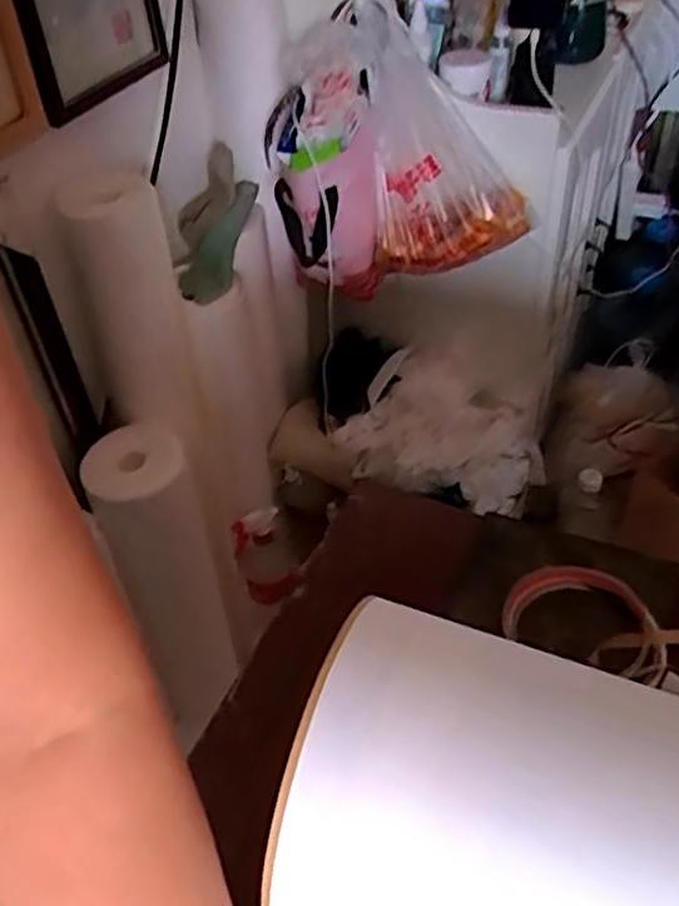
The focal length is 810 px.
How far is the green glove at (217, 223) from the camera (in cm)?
115.6
